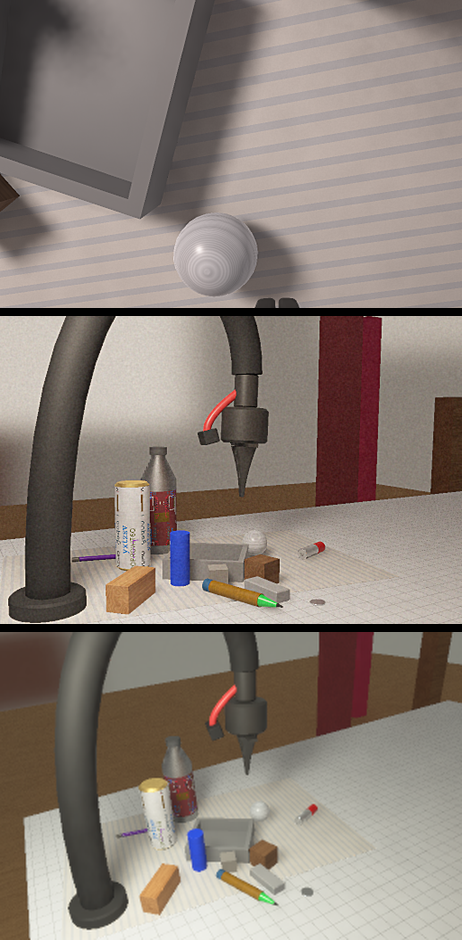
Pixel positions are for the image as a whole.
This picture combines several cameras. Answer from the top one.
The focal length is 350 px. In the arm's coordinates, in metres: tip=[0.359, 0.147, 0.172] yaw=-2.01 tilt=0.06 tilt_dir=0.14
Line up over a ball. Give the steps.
Ball: pixel (216, 255)
Going straight down, the gripper lands at: (280, 213)
Gap right in the picture ≈ -0.029 m
Gap up in the picture ≈ -0.007 m
Picture right, in the arm's axes = (cos(yaw), sin(yaw)) = (cos(-2.01), sin(-2.01)) = (-0.425, -0.905)
Picture up, in the arm's axes = (-sin(yaw), cos(yaw)) = (0.905, -0.425)
Move = gap right × picture right + gap up × picture up = -0.029 × (-0.425, -0.905) + (-0.007) × (0.905, -0.425) = (0.006, 0.029) m
Goal = tip + move = (0.359, 0.147) + (0.006, 0.029) = (0.365, 0.176) m
Length of the move = √(0.006² + 0.029²) = 0.030 m
Lined up before moving (within 0.02 m)? 0.030 ≥ 0.02, so no
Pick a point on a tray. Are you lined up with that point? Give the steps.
Tray: pixel (88, 87)
Going straight down, the gripper lands at: (280, 213)
Gap right in the picture ≈ -0.098 m
Gap up in the picture ≈ 0.070 m
Picture right, in the arm's axes = (cos(yaw), sin(yaw)) = (cos(-2.01), sin(-2.01)) = (-0.425, -0.905)
Picture up, in the arm's axes = (-sin(yaw), cos(yaw)) = (0.905, -0.425)
Move = gap right × picture right + gap up × picture up = -0.098 × (-0.425, -0.905) + 0.070 × (0.905, -0.425) = (0.105, 0.059) m
Goal = tip + move = (0.359, 0.147) + (0.105, 0.059) = (0.464, 0.206) m
Length of the move = √(0.105² + 0.059²) = 0.120 m
Lined up (within 0.02 m)? 0.120 ≥ 0.02, so no
